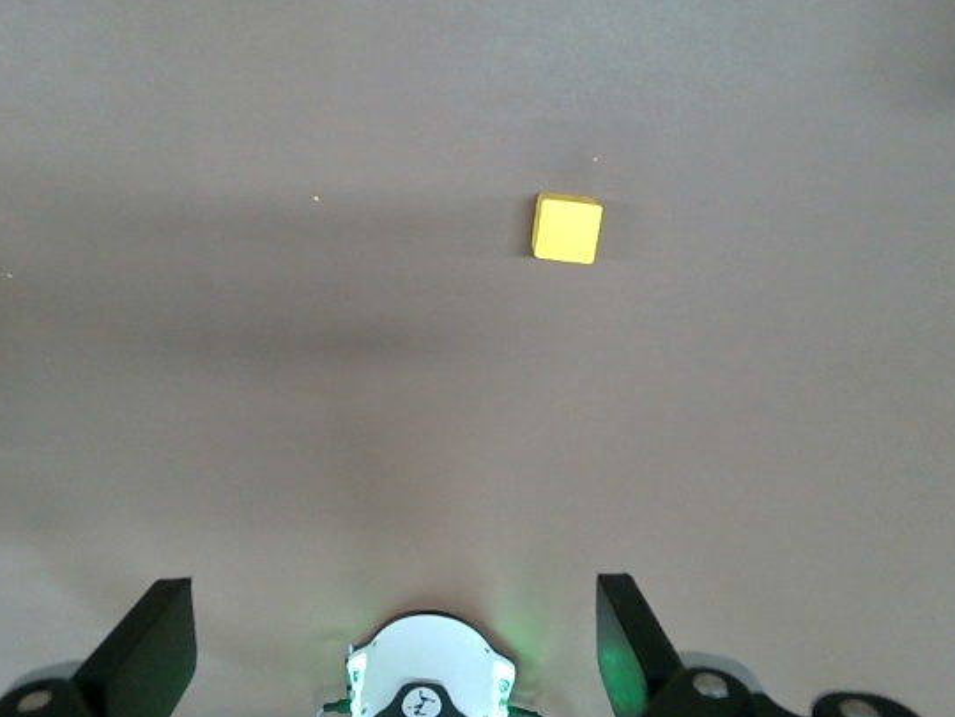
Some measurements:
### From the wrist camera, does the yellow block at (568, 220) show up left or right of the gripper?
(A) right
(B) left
A

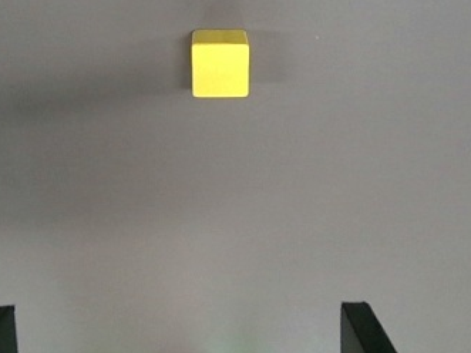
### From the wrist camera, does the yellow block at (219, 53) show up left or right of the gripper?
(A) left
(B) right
B

